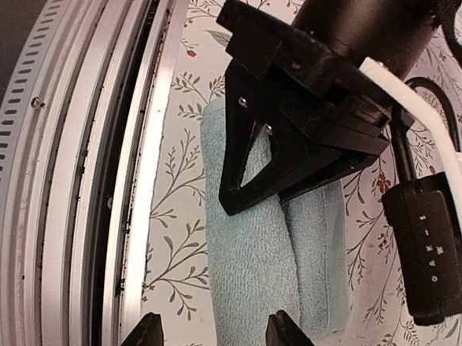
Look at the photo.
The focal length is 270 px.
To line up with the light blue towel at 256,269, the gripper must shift right.
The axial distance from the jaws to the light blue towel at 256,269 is 0.040 meters.
